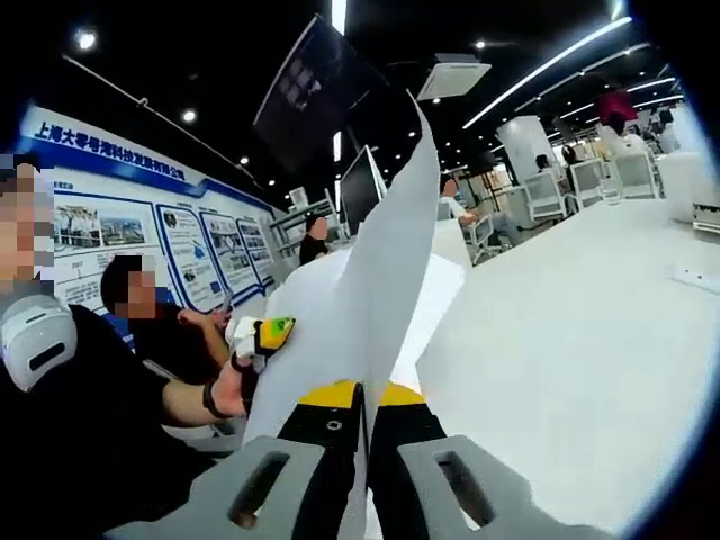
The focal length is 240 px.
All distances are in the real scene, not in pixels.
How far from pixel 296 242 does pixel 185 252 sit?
322.1cm

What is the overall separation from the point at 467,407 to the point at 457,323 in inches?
6.51

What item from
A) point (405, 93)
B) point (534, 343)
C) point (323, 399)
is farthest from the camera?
point (405, 93)

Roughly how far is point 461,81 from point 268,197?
469.3cm

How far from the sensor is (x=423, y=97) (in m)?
2.567

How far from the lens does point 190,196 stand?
80.30 inches

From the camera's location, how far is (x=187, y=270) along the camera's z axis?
1.687 m

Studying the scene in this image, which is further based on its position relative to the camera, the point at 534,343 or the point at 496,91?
the point at 496,91

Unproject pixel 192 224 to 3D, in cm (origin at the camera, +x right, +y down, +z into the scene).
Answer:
(-174.0, -51.1, 197.5)

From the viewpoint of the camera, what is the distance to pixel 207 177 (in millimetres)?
2536

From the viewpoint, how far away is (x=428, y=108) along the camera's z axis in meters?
3.332

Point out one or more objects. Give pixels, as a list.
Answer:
- white table (563, 338)

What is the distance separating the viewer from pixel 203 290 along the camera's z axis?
1841 mm

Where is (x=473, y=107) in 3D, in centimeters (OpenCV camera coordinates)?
(221.2, -327.5, 342.3)

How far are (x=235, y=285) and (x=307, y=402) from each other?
9.317ft

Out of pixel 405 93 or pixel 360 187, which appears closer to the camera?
pixel 360 187

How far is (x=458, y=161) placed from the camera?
4.475 meters

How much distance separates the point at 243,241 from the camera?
3.213m
